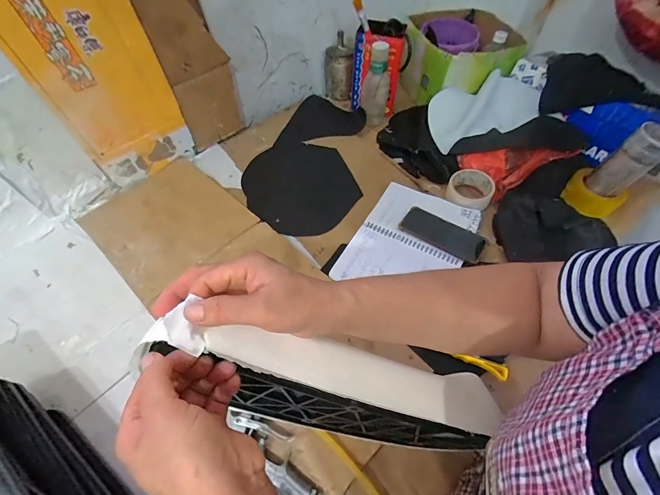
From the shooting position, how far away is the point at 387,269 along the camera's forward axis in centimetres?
61.2

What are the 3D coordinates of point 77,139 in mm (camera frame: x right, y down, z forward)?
(-482, -206, 630)

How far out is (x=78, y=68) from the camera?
563 mm

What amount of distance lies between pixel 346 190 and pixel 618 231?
0.667m

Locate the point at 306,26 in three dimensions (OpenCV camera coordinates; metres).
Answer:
(-0.058, -0.552, 0.827)

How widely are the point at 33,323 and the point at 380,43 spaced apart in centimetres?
87.6

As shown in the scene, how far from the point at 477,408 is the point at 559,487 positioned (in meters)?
0.174

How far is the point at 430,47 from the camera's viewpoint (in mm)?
784

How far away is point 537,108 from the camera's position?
84.5 cm

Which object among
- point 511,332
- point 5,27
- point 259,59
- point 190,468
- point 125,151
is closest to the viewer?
point 190,468

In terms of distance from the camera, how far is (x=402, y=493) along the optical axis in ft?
1.465

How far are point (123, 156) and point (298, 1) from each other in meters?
0.537

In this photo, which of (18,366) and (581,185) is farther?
(581,185)

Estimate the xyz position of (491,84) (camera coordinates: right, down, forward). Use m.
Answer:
(0.407, -0.411, 0.836)

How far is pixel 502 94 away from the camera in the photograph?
0.830 m

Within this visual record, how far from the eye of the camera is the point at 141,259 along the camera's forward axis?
63.9 cm

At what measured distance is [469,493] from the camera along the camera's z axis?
0.390 metres

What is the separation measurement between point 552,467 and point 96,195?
0.847 meters

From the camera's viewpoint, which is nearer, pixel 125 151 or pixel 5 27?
pixel 5 27

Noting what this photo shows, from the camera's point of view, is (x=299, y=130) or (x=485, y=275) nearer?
(x=485, y=275)

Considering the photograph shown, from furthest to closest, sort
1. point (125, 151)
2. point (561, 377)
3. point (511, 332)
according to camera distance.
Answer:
point (125, 151)
point (511, 332)
point (561, 377)

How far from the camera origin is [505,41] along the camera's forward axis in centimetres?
83.0

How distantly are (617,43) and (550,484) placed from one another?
1.049 meters
